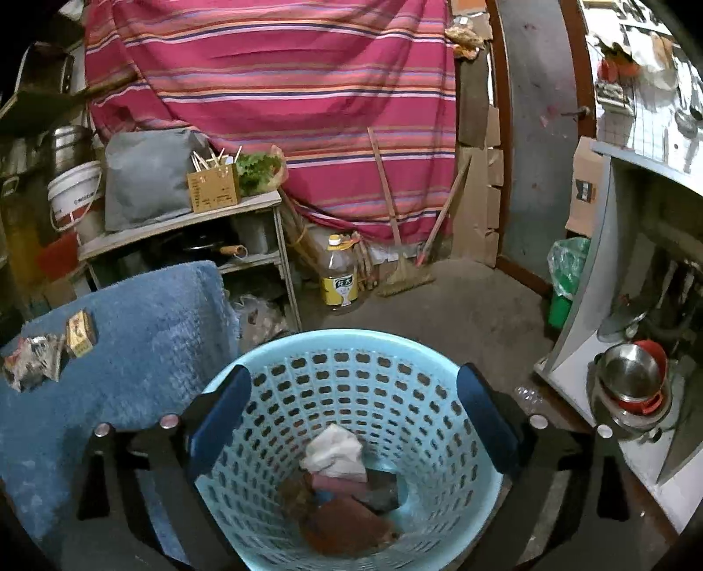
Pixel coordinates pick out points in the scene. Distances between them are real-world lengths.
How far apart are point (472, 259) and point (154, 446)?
1728mm

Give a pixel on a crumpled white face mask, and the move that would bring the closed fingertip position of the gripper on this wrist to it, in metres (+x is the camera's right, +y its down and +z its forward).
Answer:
[336,453], offset (-0.022, 0.172, 0.169)

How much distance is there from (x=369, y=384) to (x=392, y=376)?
0.035 m

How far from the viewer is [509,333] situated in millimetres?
981

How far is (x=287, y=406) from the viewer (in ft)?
0.953

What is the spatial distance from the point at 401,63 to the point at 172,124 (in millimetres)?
1106

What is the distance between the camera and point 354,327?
3.597 feet

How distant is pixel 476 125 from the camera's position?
47.38 inches

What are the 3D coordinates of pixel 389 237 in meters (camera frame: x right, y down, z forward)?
(0.188, -0.268, 1.383)

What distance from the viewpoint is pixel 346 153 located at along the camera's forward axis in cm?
116.7

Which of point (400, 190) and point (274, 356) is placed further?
point (400, 190)

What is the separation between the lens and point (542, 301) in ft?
3.775

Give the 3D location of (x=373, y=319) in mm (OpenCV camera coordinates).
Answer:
(85, 128, 1132)

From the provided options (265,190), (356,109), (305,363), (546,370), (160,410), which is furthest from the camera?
(356,109)

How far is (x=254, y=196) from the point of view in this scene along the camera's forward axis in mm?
834

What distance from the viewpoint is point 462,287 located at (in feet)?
4.307

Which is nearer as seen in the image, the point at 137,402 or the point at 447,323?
the point at 137,402

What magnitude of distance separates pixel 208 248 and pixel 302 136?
651 mm
